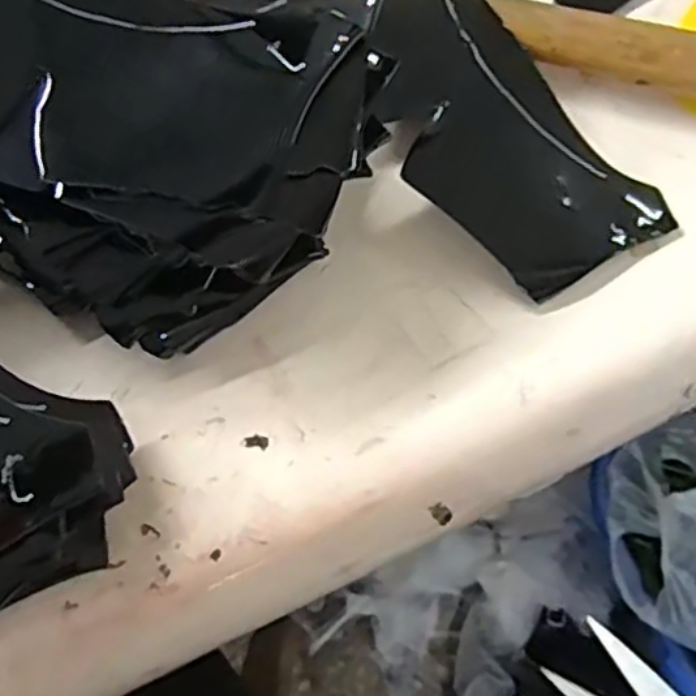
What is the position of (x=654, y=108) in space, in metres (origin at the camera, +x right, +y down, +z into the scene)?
(0.126, -0.101, 0.339)

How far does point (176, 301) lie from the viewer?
0.284m

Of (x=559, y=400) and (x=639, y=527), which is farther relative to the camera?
(x=639, y=527)

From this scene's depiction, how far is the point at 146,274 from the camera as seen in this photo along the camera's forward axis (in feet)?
0.895

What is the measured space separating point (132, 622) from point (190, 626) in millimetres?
22

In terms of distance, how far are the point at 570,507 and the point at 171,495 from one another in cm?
71.6

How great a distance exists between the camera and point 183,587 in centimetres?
29.2

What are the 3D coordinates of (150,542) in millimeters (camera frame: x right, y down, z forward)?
(-74, 71, 291)

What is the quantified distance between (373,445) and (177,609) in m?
0.094

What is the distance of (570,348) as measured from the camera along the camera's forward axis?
31.7cm

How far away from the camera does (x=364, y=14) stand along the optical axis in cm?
24.1

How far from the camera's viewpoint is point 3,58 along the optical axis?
297 millimetres

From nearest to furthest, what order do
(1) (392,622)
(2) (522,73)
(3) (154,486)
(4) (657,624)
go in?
1. (3) (154,486)
2. (2) (522,73)
3. (4) (657,624)
4. (1) (392,622)

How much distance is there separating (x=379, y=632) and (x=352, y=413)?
0.687 metres

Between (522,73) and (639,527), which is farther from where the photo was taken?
(639,527)

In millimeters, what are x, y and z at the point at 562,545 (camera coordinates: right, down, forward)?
(227, 211, 921)

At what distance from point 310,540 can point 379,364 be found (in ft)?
0.232

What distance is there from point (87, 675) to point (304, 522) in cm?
9.7

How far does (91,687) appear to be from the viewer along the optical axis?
11.67 inches

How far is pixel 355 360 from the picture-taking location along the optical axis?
1.016ft

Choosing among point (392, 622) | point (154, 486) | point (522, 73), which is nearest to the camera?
point (154, 486)

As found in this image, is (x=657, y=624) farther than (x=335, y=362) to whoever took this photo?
Yes

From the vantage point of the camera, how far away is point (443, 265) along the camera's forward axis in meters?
0.320
